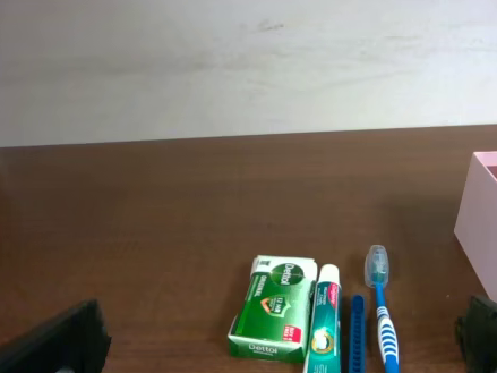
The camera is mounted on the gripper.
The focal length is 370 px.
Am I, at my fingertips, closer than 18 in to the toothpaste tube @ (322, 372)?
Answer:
Yes.
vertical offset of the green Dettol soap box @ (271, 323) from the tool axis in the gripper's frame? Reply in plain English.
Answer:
Just 5.3 in down.
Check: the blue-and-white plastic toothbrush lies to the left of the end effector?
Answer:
No.
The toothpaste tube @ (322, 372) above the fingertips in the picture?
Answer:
No.
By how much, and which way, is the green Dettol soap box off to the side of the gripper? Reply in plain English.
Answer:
Should be 0.4 in to the left.
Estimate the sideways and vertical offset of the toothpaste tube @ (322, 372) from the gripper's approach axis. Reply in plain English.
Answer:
Move the gripper 1.0 in to the right and 5.9 in down.
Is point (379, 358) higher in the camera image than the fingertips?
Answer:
No.
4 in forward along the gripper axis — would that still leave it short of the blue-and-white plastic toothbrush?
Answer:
Yes.
